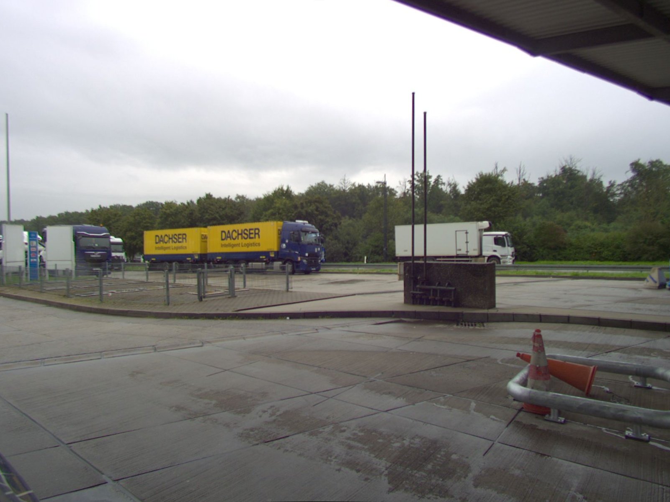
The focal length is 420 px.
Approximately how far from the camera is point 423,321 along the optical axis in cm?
928

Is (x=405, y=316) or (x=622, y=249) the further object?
(x=622, y=249)

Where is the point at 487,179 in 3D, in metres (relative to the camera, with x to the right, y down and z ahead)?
(16.02, -7.29, 44.43)

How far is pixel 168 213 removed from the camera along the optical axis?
61.8 metres

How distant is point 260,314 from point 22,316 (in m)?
6.66

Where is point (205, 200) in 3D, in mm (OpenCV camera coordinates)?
(-19966, -7609, 63794)

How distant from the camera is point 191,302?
38.2 ft

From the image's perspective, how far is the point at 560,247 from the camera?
4083cm

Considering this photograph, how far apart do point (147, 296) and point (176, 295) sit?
0.88 metres

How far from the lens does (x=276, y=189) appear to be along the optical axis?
57210mm

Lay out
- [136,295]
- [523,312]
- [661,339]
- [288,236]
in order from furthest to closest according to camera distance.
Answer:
[288,236] > [136,295] > [523,312] > [661,339]

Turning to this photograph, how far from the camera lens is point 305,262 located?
30.6 metres

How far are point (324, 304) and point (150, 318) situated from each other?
4.34 meters

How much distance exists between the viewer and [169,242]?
37.9 m

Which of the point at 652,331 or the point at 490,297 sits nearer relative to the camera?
the point at 652,331

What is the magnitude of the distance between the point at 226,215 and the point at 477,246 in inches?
1411

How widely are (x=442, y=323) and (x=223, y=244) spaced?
91.4ft

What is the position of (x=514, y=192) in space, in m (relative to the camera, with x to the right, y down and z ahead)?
(18.36, -5.86, 43.38)

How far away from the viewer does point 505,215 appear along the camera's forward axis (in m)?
43.0

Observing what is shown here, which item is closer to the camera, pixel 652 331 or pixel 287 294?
pixel 652 331

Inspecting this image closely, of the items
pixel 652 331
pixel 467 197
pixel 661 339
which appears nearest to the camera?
pixel 661 339

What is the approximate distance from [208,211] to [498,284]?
5456cm

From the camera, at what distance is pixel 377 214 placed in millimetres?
48097
